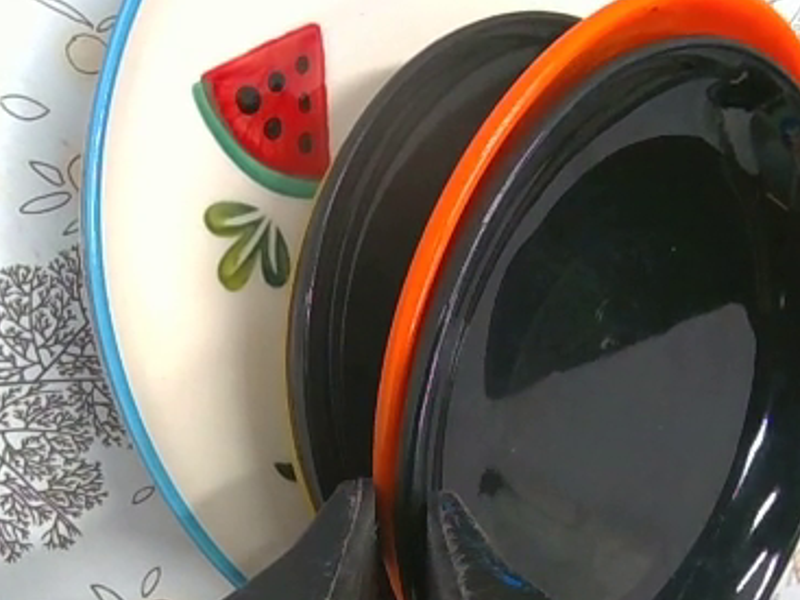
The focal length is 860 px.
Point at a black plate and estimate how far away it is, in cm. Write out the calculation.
Position in the image: (393, 166)
Edges: (294, 443), (486, 20)
Span in the image = √((486 - 294)² + (443 - 20)²) = 465 px
Physical span ≈ 8.6 cm
Depth = focal length × physical span / span in the image = 860 × 8.6 / 465 = 15.9 cm
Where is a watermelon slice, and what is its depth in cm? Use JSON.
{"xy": [262, 103], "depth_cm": 17.3}
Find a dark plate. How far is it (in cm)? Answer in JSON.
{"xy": [635, 343], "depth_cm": 20.0}
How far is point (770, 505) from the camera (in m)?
0.221
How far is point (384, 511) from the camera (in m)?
0.142
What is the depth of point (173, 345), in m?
0.160
